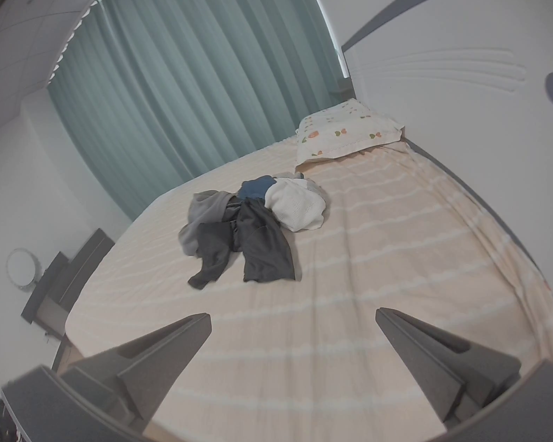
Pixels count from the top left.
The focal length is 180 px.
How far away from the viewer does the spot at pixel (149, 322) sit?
0.415 m
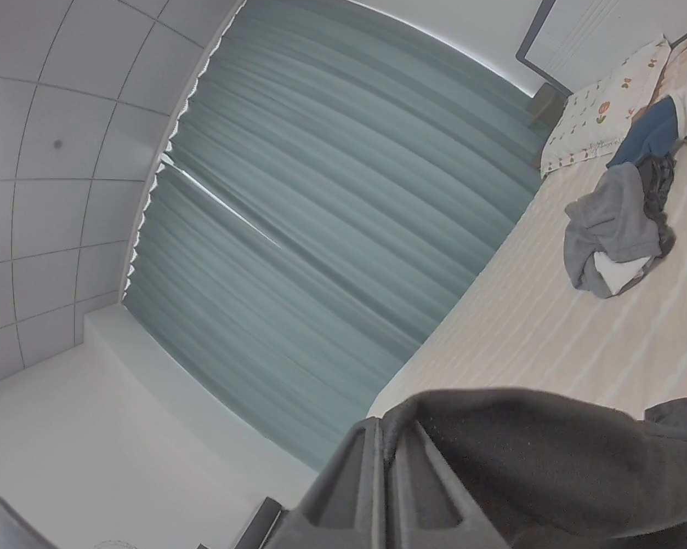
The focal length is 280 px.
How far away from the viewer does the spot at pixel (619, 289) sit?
0.341 m
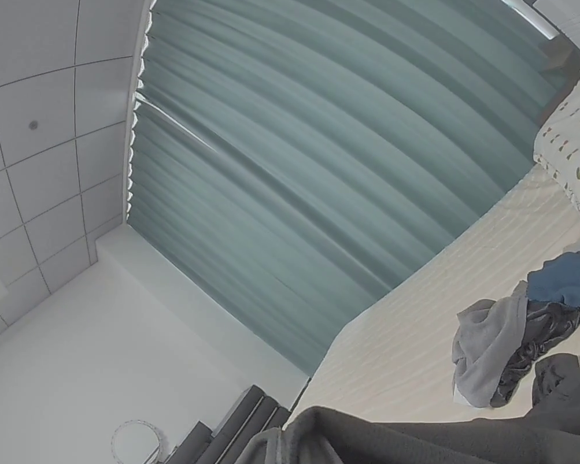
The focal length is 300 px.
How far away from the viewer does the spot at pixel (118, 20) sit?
1.727 m
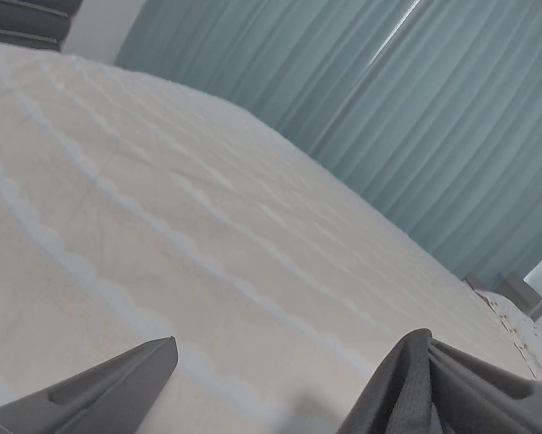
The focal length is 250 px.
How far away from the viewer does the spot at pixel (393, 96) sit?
1.168 m
